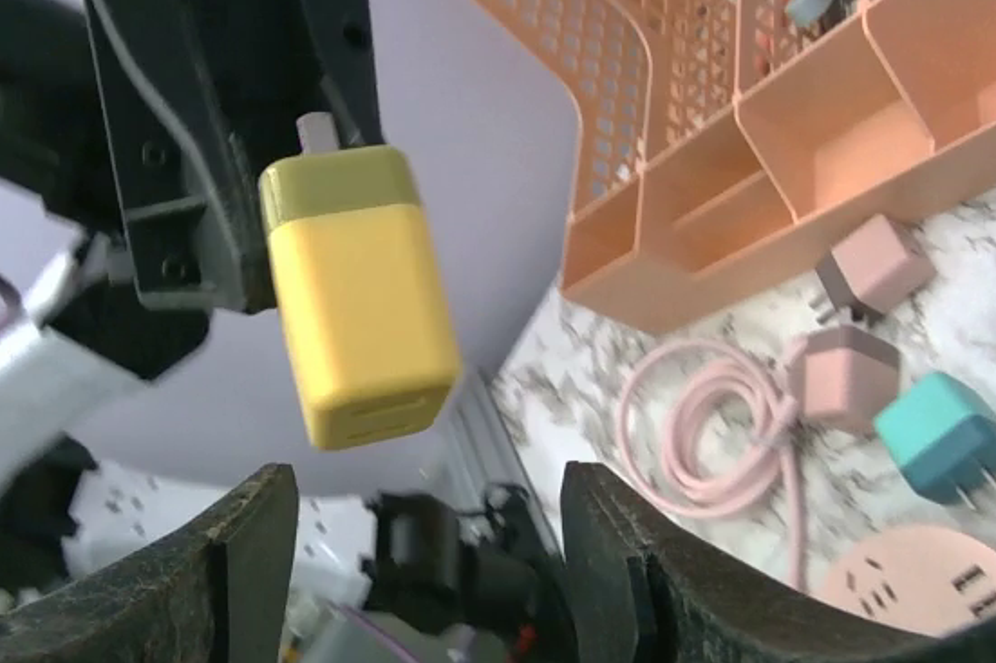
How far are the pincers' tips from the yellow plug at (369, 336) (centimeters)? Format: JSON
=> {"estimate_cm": 3.6}
